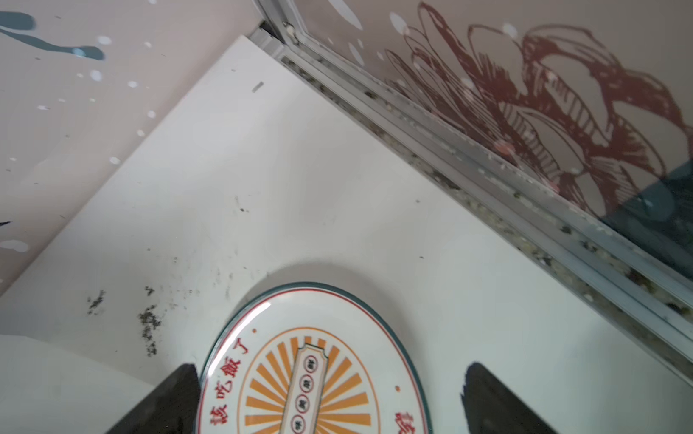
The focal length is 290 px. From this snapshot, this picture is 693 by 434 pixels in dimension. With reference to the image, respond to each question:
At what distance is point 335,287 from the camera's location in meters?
0.220

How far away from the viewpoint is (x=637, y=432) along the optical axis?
0.163 m

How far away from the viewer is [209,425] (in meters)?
0.222

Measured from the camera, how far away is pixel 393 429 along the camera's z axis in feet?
0.637

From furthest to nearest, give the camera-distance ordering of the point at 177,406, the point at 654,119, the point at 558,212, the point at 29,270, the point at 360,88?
the point at 29,270
the point at 360,88
the point at 558,212
the point at 654,119
the point at 177,406

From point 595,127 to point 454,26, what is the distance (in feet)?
0.332

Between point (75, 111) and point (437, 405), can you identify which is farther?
point (75, 111)

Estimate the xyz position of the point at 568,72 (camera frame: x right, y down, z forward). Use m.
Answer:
(0.116, -0.071, 0.156)

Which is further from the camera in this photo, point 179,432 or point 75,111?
point 75,111

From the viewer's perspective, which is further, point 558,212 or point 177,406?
point 558,212

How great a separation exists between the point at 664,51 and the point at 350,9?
228 mm

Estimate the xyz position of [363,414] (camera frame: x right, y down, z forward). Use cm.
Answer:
(1.1, 12.9, 20.2)

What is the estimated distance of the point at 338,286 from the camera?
0.235m

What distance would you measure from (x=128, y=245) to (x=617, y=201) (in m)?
0.457

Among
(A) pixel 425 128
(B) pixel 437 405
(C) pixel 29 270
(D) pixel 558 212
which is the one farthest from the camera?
(C) pixel 29 270

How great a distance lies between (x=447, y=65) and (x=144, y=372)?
368 millimetres

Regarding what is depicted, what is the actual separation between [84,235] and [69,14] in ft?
0.774

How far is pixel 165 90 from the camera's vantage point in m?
0.370

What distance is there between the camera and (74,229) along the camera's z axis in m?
0.361

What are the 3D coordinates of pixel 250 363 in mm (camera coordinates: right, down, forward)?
(-81, 114, 235)

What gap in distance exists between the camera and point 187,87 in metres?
0.385

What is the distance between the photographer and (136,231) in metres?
0.324

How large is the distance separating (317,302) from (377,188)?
0.340 ft
